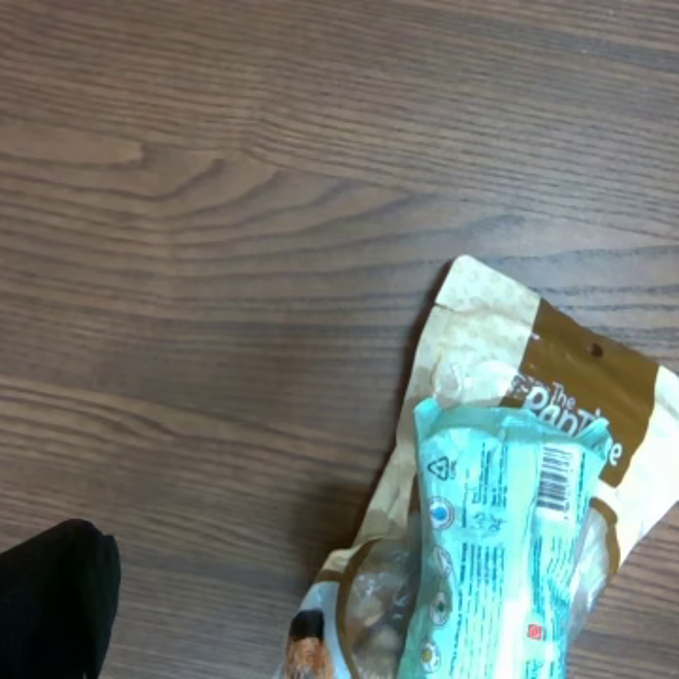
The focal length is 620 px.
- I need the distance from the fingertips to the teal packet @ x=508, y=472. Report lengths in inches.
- Roughly 6.1 inches.
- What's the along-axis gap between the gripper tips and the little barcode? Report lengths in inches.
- Roughly 5.0 inches.
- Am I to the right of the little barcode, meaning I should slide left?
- No.
